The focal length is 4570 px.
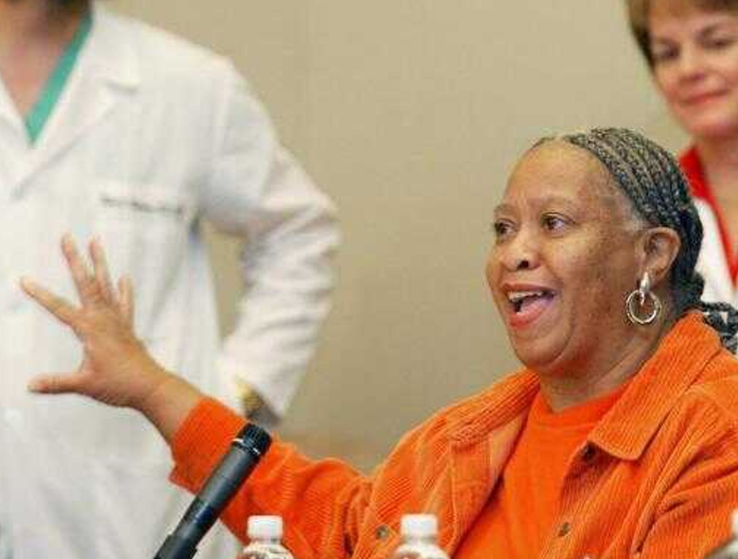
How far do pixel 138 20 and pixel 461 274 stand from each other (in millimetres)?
1078

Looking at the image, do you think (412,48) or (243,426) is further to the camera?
(412,48)

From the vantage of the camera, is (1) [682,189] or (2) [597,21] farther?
(2) [597,21]

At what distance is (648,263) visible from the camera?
5.93 m

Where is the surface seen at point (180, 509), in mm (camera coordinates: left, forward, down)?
(370, 8949, 449)

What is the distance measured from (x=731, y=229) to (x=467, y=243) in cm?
261

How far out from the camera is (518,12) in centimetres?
1130

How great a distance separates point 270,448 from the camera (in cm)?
658

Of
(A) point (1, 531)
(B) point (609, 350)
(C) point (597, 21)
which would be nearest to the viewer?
(B) point (609, 350)

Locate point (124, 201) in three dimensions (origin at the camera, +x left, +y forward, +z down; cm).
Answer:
(48, 902, -15)

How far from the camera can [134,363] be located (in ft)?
22.6

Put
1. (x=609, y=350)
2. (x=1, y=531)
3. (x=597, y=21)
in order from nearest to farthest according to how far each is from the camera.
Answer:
(x=609, y=350) < (x=1, y=531) < (x=597, y=21)

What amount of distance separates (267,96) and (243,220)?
8.35 ft

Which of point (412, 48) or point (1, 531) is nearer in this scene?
point (1, 531)

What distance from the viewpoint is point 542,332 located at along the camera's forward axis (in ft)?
19.2

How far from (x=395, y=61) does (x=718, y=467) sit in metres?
6.48

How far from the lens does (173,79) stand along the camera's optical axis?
30.4 feet

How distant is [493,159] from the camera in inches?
446

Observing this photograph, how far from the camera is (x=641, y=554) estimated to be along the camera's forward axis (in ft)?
17.1

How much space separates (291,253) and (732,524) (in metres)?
4.90

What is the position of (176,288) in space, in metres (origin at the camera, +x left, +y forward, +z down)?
(0.38, 9.13, 0.02)

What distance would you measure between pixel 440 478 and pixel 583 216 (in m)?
0.43

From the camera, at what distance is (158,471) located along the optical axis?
887 centimetres
